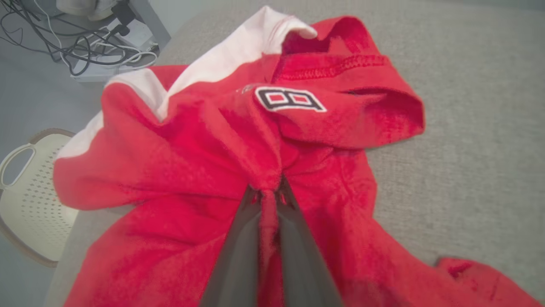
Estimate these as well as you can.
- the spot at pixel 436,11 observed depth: 16 cm
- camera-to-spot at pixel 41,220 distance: 46 cm
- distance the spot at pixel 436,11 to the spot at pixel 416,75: 8 cm
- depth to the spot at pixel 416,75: 14 cm
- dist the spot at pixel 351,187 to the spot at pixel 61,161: 20 cm
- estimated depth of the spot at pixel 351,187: 11 cm
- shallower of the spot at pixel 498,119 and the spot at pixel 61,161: The spot at pixel 498,119
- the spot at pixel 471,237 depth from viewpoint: 10 cm
